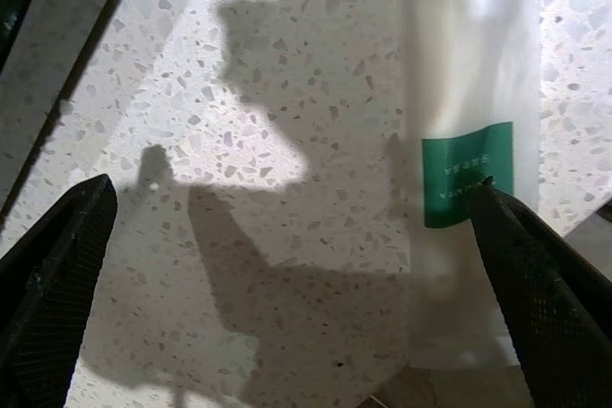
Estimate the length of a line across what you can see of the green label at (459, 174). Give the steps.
Real size: about 2.6 cm
Opposite edges: (424, 176), (513, 173)
Size in pixels = sqrt((513 - 424)^2 + (176 - 173)^2) = 89 px
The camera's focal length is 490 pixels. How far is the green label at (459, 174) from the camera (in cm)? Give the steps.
Depth = focal length * real size / size in pixels = 490 * 2.6 / 89 = 14.3 cm
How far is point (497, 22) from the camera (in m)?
0.13
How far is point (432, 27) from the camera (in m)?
0.13
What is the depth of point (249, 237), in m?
0.17
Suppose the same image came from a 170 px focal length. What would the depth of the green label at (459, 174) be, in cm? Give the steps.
Depth = focal length * real size / size in pixels = 170 * 2.6 / 89 = 5.0 cm
